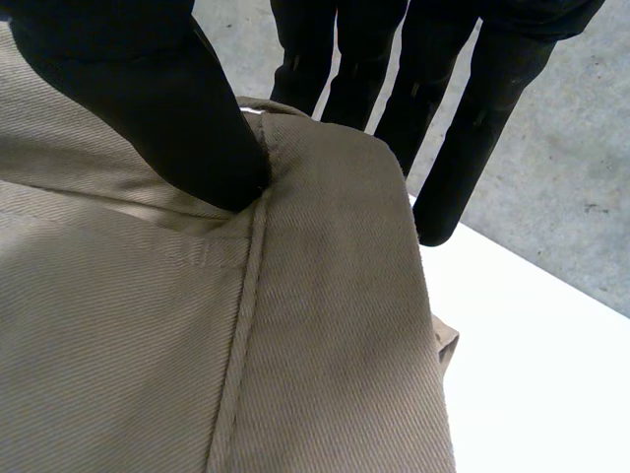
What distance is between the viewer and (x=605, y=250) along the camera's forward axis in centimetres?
52.5

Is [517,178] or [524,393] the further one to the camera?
[517,178]

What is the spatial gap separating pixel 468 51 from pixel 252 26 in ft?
1.133

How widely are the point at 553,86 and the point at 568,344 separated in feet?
1.082

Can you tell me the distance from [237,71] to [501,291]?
54.3 centimetres

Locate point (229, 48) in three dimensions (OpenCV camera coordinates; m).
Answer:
(-0.141, -0.319, 0.667)

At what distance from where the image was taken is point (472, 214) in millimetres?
583

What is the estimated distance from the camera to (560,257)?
0.550m

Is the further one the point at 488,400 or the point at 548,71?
the point at 548,71

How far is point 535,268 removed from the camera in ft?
1.810

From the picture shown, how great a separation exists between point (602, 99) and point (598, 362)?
327mm

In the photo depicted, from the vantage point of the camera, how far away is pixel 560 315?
0.428 m

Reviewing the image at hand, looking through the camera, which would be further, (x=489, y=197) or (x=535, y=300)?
(x=489, y=197)

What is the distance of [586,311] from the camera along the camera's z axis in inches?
18.82

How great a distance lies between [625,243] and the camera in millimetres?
514

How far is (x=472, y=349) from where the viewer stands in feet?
0.955

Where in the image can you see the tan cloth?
(196, 373)

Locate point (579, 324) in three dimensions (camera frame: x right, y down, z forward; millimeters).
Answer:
(299, 102, 428)
